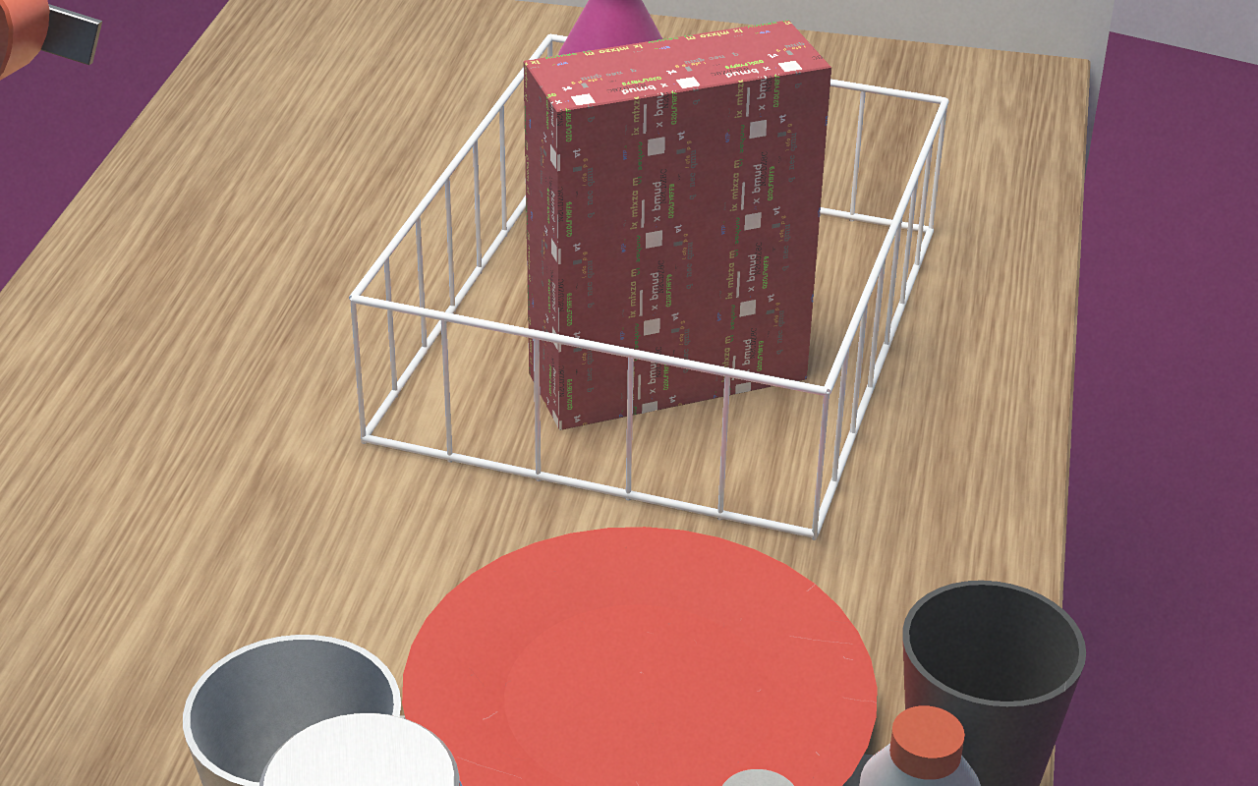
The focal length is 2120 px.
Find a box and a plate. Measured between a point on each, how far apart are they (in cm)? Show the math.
Box: pixel (673, 214), depth ≈ 116.1 cm
Plate: pixel (641, 666), depth ≈ 106.2 cm
Difference in the image plane ≈ 23.6 cm
Depth difference = 116.1 - 106.2 = 9.9 cm
Total distance = √(difference in the image plane² + depth difference²) = √(23.6² + 9.9²) = 25.6 cm
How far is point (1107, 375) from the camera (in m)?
2.759
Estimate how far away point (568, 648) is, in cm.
107.2
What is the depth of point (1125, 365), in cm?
277.7
